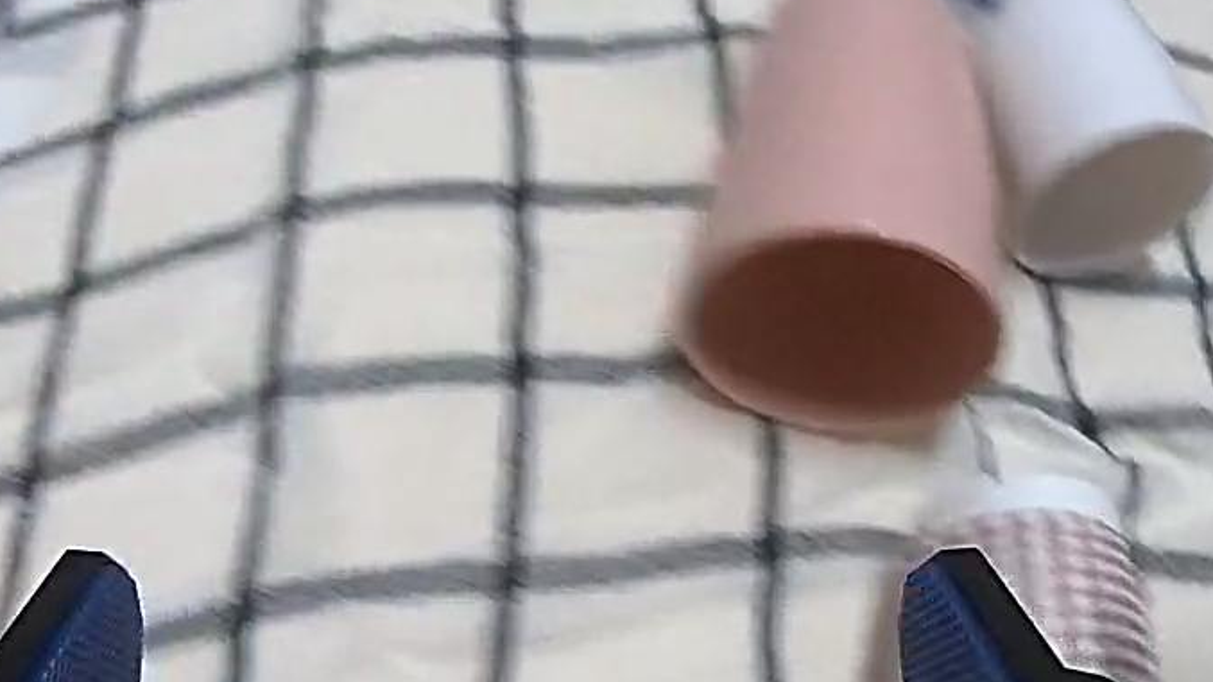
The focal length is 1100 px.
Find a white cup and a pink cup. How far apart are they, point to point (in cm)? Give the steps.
White cup: pixel (1104, 142), depth ≈ 25.2 cm
Pink cup: pixel (805, 287), depth ≈ 25.7 cm
Offset across the image ≈ 8.9 cm
Depth offset = 25.7 - 25.2 = 0.5 cm
Straight-line distance = √(offset across the image² + depth offset²) = √(8.9² + 0.5²) = 8.9 cm
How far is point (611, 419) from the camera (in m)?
0.264
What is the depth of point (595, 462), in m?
0.257
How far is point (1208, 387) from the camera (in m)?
0.285
